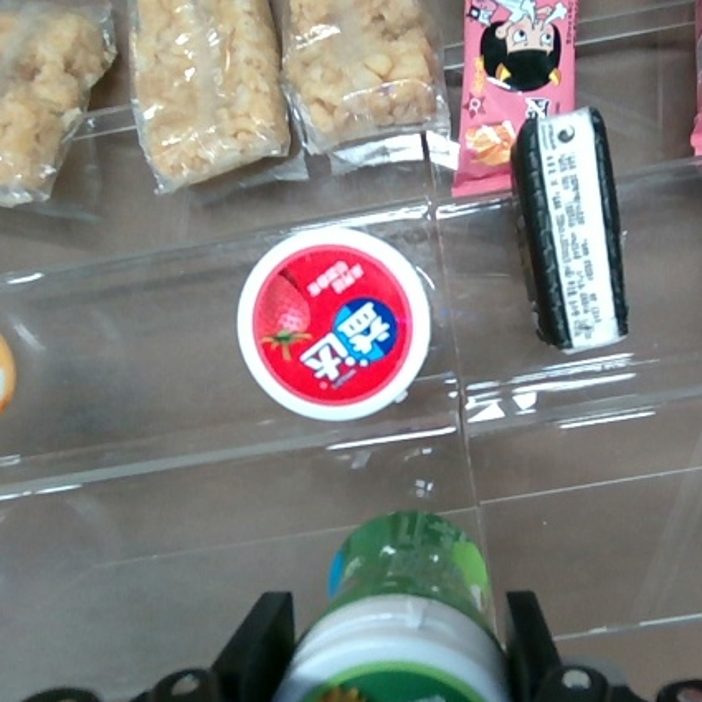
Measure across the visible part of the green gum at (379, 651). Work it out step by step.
Real size ≈ 4.4 cm
Edge pixels: (294, 651), (504, 651)
Size in the image = 504 - 294 = 210 px
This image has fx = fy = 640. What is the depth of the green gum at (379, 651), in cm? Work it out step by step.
Distance = focal length × real size / size in the image = 640 × 4.4 / 210 = 13.4 cm
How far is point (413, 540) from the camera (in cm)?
17.8
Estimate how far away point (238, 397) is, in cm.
34.9
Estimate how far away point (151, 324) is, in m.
0.345
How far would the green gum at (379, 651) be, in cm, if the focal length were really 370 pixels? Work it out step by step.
Distance = focal length × real size / size in the image = 370 × 4.4 / 210 = 7.8 cm
